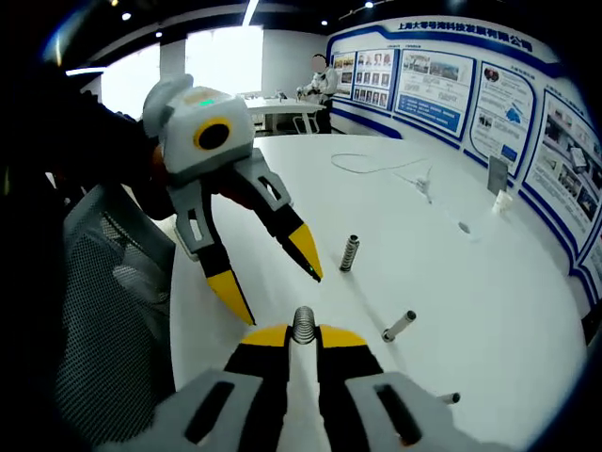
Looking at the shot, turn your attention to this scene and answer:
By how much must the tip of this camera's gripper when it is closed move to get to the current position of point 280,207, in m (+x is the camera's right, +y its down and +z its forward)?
(-0.023, -0.083, 0.037)

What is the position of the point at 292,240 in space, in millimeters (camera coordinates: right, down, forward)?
(-10, 6, 158)

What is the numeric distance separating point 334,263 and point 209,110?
9.39 inches

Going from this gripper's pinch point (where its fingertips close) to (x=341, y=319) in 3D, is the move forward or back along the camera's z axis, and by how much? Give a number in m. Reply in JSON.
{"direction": "forward", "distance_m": 0.087}

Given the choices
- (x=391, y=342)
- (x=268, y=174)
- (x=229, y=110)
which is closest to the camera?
(x=229, y=110)

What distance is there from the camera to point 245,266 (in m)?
0.261

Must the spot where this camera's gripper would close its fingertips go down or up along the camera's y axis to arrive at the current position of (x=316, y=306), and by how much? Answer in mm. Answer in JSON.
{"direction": "down", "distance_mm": 25}

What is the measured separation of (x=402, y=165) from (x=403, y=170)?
2.21 inches

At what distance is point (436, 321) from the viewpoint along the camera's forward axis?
20.4cm

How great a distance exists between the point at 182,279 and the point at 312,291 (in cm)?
18.1

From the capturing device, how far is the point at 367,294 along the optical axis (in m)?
0.240

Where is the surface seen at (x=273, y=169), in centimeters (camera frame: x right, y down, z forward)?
(-8.0, -16.4, 49.4)

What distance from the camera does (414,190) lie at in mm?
473

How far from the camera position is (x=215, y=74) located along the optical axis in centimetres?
289.8

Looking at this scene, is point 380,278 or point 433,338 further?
point 380,278

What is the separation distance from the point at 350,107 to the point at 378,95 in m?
0.847

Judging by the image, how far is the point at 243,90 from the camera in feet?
11.039

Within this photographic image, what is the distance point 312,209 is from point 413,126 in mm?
2578

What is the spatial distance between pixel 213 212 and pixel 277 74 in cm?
458.2

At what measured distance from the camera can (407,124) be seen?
6.983 feet

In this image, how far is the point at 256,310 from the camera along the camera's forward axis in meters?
0.215

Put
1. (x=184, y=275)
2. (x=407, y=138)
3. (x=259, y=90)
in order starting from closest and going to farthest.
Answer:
(x=184, y=275)
(x=407, y=138)
(x=259, y=90)

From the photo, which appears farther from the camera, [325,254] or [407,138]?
[407,138]

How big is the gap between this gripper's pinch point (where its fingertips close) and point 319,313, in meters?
0.099

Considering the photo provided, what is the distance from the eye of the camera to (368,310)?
0.222 metres

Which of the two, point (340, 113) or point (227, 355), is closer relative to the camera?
point (227, 355)

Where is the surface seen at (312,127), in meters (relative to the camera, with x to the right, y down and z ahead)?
(0.108, -1.311, 2.220)
